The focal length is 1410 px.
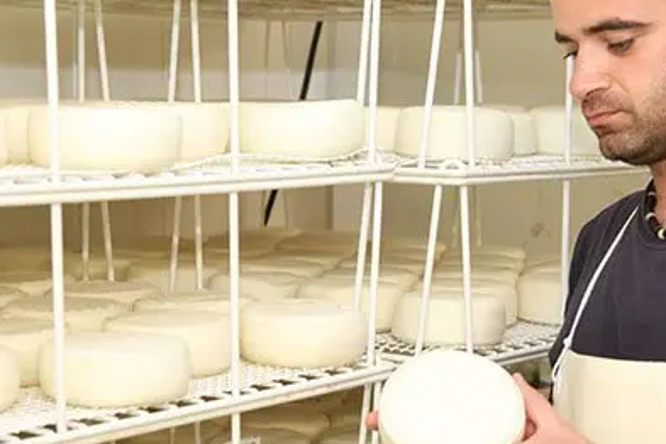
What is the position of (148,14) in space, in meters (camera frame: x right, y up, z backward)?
(-0.40, 0.45, -3.10)

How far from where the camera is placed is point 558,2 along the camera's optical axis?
68.5 inches

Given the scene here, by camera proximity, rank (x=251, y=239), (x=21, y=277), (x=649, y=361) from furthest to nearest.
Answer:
(x=251, y=239)
(x=21, y=277)
(x=649, y=361)

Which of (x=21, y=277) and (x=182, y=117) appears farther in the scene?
(x=21, y=277)

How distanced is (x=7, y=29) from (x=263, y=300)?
3.16 feet

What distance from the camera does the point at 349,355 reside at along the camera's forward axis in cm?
212

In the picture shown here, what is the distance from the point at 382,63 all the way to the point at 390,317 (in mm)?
1715

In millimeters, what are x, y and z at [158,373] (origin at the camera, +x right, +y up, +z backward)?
(-225, -196, -1825)

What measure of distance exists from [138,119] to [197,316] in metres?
0.38

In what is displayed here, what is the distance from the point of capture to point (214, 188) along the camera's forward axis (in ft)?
6.12

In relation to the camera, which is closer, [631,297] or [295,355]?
[631,297]

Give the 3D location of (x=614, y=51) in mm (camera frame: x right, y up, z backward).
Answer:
(337, 204, -1689)

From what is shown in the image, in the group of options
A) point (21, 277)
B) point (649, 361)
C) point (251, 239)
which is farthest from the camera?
point (251, 239)

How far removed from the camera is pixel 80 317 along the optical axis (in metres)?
2.11

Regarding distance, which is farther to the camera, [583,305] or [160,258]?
[160,258]

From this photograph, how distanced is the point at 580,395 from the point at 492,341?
59cm

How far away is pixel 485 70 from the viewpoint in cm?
410

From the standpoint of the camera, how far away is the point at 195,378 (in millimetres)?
2018

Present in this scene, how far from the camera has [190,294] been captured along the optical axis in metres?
2.31

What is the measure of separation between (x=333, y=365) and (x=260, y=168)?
1.06 ft

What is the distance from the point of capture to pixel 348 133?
7.13ft

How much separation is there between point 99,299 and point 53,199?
616 millimetres

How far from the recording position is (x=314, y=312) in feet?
6.94
